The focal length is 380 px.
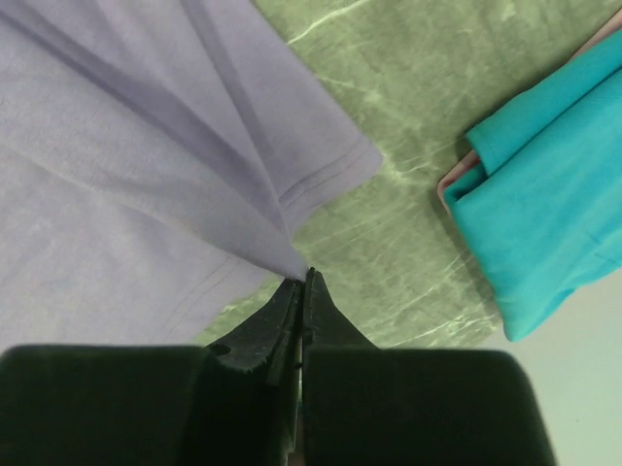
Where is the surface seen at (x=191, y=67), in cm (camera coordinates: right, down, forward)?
(-4.7, -6.1, 14.2)

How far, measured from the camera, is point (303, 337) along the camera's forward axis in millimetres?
84

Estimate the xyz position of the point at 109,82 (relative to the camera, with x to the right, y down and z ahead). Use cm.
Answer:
(-7.5, -5.4, 13.6)

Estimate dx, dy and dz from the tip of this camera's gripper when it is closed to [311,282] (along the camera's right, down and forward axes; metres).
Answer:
(0.003, -0.001, -0.023)

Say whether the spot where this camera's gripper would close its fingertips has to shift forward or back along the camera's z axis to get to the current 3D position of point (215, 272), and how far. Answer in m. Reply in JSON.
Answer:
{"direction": "forward", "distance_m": 0.058}

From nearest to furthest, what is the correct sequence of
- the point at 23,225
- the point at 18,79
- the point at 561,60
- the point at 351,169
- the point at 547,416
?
the point at 18,79
the point at 23,225
the point at 351,169
the point at 561,60
the point at 547,416

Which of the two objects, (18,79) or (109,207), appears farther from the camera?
(109,207)

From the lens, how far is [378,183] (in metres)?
0.219

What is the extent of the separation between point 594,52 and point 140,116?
0.222 m

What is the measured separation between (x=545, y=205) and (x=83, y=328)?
10.40 inches

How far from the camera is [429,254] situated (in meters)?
0.281

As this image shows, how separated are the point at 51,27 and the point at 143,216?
0.079 meters

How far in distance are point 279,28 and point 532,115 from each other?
13.7 cm

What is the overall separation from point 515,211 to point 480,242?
0.027 metres

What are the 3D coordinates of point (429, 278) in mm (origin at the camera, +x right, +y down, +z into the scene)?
(87, 37, 299)

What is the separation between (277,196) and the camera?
192 mm

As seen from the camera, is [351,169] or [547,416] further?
[547,416]

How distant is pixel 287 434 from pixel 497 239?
0.198 meters

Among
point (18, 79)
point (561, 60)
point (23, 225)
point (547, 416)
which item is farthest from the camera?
point (547, 416)

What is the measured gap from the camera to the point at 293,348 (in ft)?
0.251

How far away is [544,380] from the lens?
0.401m

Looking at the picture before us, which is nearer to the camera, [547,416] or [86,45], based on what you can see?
[86,45]

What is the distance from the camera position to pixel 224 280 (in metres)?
0.212

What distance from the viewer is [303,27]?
15.2 centimetres

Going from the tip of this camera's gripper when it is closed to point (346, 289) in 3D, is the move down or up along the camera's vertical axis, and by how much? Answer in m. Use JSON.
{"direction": "down", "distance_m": 0.022}

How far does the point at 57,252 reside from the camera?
0.164m

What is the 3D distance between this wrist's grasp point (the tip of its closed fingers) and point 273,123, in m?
0.070
